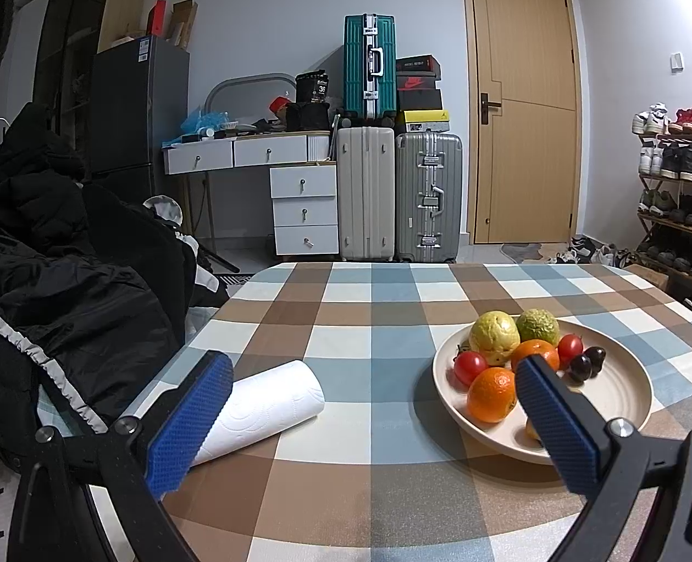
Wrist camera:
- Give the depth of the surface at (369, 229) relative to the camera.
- 174.6 centimetres
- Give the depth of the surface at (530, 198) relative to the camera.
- 214.1 centimetres
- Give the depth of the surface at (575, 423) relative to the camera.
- 6.7 centimetres
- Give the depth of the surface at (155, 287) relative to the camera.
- 53.5 centimetres
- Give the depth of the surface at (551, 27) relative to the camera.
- 163.1 centimetres
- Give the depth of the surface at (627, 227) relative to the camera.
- 163.7 centimetres
